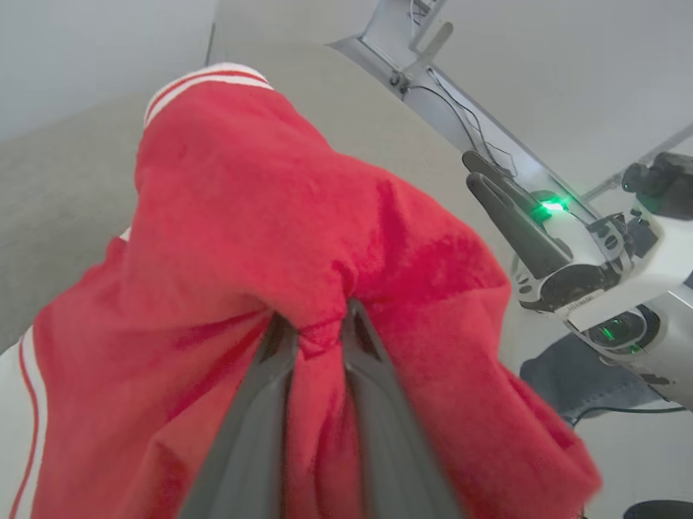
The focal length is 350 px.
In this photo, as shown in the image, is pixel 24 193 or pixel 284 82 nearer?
pixel 24 193

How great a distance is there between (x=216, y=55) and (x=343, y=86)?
0.748ft

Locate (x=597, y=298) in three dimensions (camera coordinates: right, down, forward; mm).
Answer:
(164, 25, 236)

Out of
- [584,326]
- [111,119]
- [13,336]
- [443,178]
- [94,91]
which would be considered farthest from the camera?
[443,178]

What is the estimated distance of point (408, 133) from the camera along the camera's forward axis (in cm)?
64.1

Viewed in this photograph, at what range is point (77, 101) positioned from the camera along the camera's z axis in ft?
1.443

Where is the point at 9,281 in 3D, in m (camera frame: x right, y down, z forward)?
(-0.218, 0.014, 0.210)

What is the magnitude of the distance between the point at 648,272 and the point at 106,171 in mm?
406

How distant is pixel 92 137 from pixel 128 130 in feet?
0.111

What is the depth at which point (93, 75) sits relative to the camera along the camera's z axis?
43.5 cm

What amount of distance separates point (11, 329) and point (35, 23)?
34.0cm

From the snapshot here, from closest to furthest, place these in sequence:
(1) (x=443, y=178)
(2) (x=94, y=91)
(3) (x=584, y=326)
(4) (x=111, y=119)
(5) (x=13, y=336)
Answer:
(5) (x=13, y=336) → (3) (x=584, y=326) → (4) (x=111, y=119) → (2) (x=94, y=91) → (1) (x=443, y=178)

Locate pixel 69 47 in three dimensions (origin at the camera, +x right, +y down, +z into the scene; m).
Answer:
(-0.318, -0.246, 0.386)

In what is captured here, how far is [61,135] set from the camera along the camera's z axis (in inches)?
11.80

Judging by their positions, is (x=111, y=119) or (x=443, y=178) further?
(x=443, y=178)

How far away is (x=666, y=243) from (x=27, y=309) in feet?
1.288

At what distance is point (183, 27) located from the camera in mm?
510

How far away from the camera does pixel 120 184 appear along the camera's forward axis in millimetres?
293

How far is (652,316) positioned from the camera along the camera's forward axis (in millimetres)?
248

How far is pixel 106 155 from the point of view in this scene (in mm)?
306

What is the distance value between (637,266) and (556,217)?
6.3cm

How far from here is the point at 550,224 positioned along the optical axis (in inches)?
10.40
